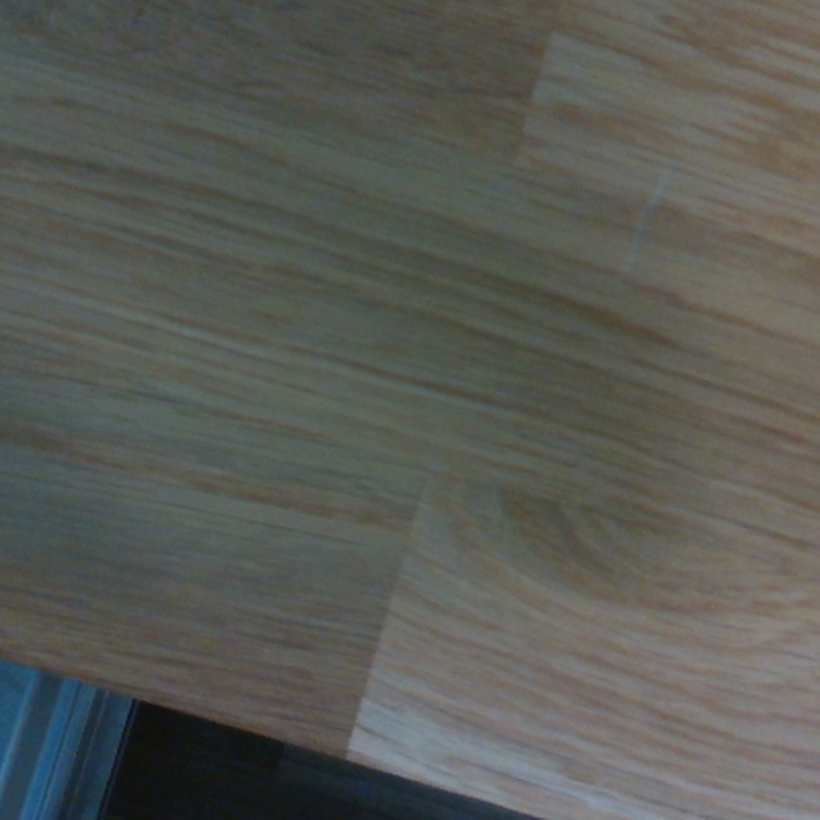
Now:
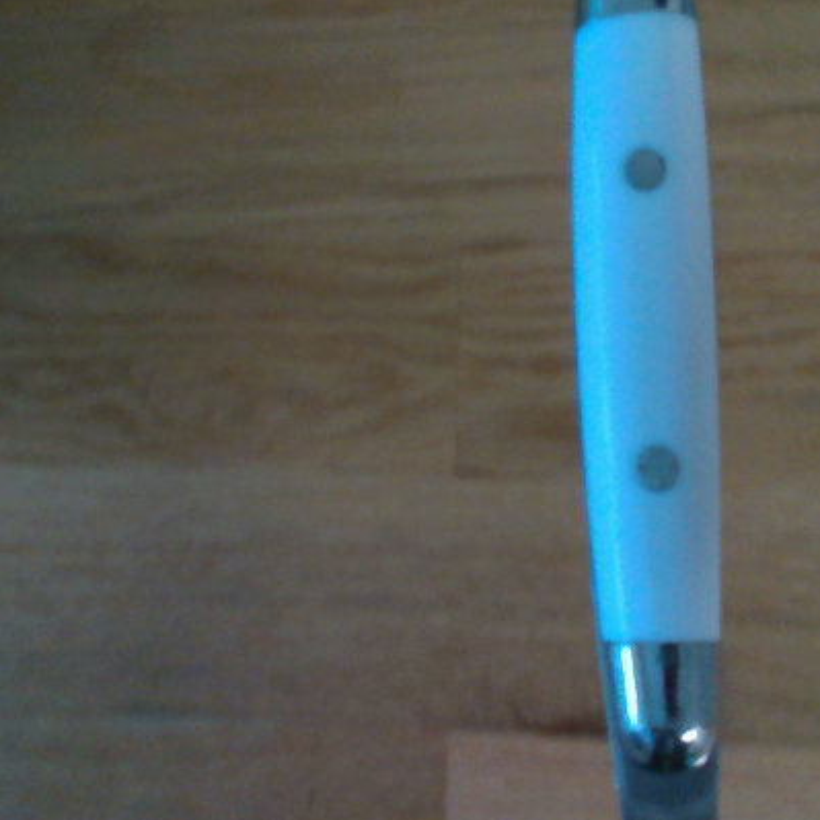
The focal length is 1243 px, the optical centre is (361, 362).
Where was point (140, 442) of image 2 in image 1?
out of view
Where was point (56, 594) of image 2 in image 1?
out of view
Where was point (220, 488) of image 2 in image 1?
out of view
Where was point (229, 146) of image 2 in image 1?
out of view
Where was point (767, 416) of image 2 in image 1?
out of view
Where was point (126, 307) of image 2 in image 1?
out of view
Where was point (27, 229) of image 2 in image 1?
out of view
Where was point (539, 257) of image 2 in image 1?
out of view
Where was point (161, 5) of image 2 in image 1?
out of view
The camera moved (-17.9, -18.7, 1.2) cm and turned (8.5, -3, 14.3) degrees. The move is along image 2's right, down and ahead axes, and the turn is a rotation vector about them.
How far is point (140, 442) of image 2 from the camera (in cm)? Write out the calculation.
Match in image 1: out of view, so can't triangulate
Estimated depth ≈ 25.3 cm
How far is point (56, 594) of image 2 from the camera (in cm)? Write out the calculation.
Match in image 1: out of view, so can't triangulate
Estimated depth ≈ 24.9 cm
